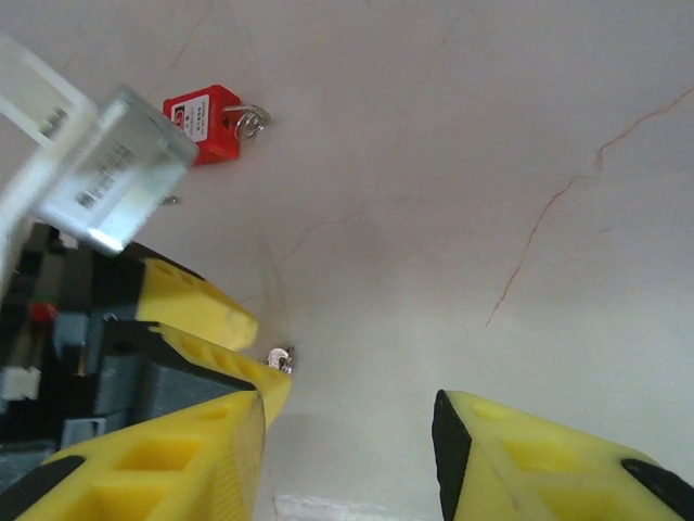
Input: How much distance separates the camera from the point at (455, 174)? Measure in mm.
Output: Maybe 201 mm.
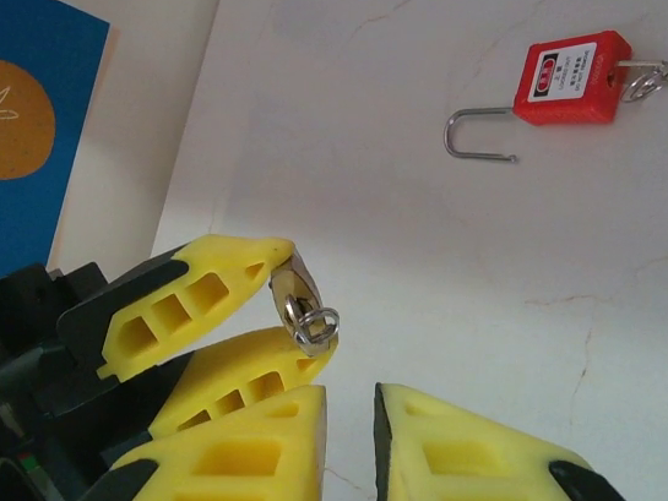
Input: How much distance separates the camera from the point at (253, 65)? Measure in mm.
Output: Maybe 583 mm.
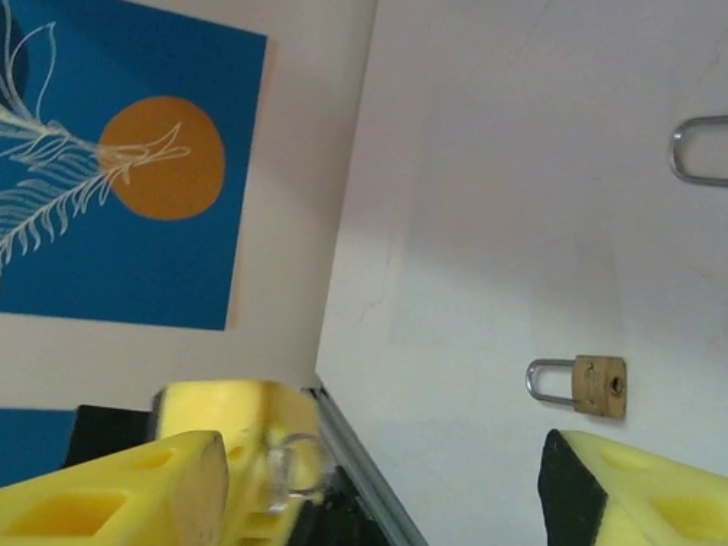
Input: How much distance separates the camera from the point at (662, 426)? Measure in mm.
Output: Maybe 256 mm.
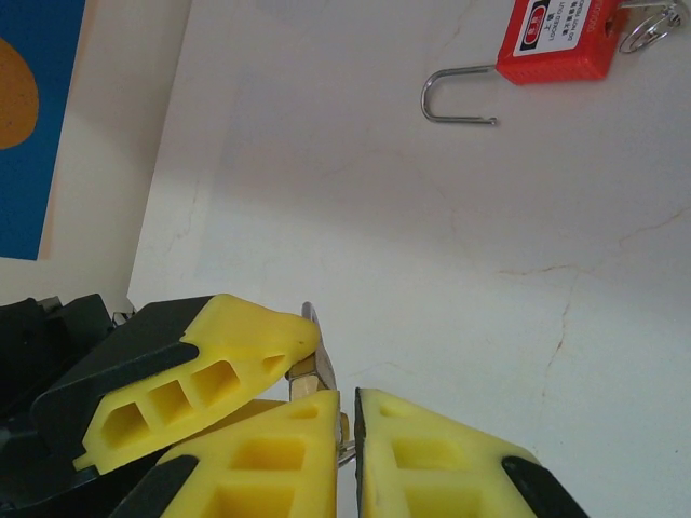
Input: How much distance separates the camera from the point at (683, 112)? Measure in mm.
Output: Maybe 164 mm.
